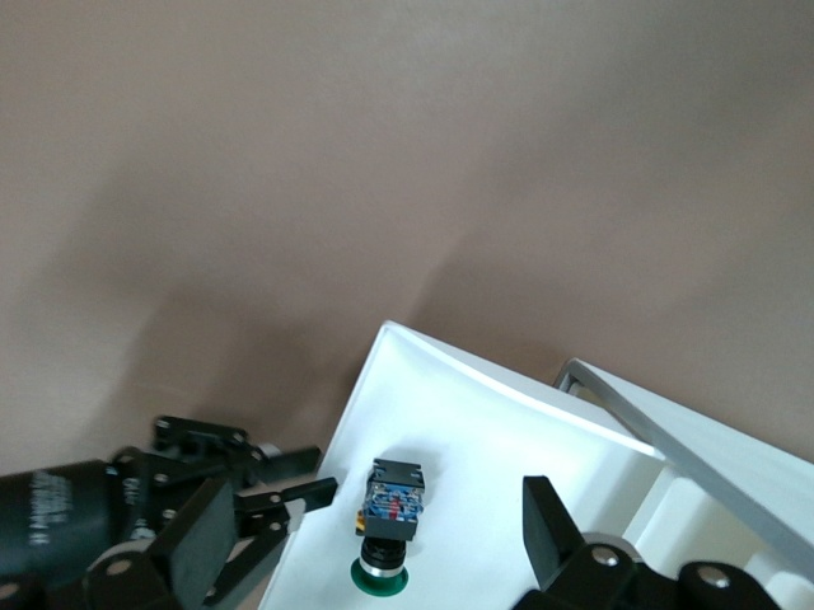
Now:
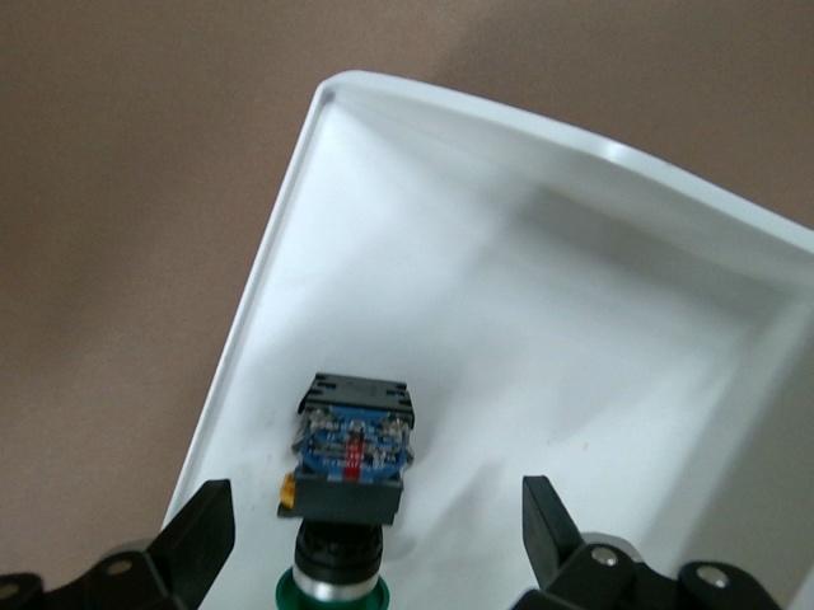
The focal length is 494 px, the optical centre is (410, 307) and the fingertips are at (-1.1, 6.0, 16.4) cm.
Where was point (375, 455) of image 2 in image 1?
[405, 507]
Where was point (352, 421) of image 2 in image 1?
[394, 491]
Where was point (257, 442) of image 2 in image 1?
[341, 493]
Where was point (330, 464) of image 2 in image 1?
[382, 511]
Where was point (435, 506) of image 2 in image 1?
[433, 532]
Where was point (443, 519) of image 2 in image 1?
[437, 539]
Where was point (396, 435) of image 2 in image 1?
[415, 497]
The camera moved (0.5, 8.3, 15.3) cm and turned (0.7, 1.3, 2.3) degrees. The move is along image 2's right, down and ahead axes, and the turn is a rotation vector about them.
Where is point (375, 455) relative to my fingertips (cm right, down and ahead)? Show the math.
In image 1: (405, 507)
Lens distortion: too large to triangulate
Depth by eye ≈ 14.5 cm
Right of the camera = (x - centre x) · depth / focal length = (375 - 410) · 14.5 / 494 = -1.0 cm
Down from the camera = (y - centre y) · depth / focal length = (455 - 307) · 14.5 / 494 = 4.3 cm
Offset = (right, down, depth) - fingertips = (-1.0, 4.3, 14.5) - (-1.1, 6.0, 16.4) = (0.1, -1.7, -1.9) cm
If I closed now, would that point be between the fingertips? maybe
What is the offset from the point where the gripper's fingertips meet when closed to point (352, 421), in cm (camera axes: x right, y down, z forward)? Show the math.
In image 1: (394, 491)
Lens distortion: small
Corrected for the turn = (394, 491) rotated by (-0.7, -1.3, -2.3) degrees = (390, 499)
Parallax in y = 499 - 421 = 78 px
Pixels from centre = 499 - 307 = 192 px
Depth = (focal length · move down - pixels from centre · move ahead) / parallax = (494 · 8.3 - 192 · 15.3) / 78 = (4100.2 - 2937.6) / 78 = 1162.6 / 78 = 14.9 cm
Right of the camera = (x - centre x) · depth / focal length = (352 - 410) · 14.9 / 494 = -1.7 cm
Down from the camera = (y - centre y) · depth / focal length = (421 - 307) · 14.9 / 494 = 3.4 cm
Offset = (right, down, depth) - fingertips = (-1.7, 3.4, 14.9) - (-1.1, 6.0, 16.4) = (-0.6, -2.6, -1.5) cm
If I closed now, would that point be between the fingertips? no
